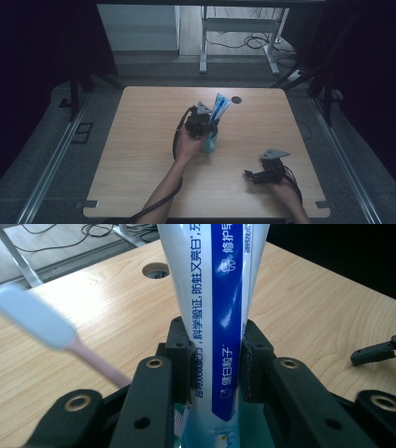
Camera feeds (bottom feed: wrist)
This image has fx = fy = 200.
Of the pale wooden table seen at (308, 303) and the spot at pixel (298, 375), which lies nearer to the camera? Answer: The spot at pixel (298, 375).
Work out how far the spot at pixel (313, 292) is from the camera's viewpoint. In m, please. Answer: 0.338m.
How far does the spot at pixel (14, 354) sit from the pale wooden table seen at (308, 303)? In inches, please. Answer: 15.8in.
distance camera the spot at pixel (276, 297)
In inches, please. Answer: 12.8in.
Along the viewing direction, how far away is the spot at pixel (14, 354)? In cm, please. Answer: 23.1cm.
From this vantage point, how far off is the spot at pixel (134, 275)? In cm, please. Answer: 33.6cm.
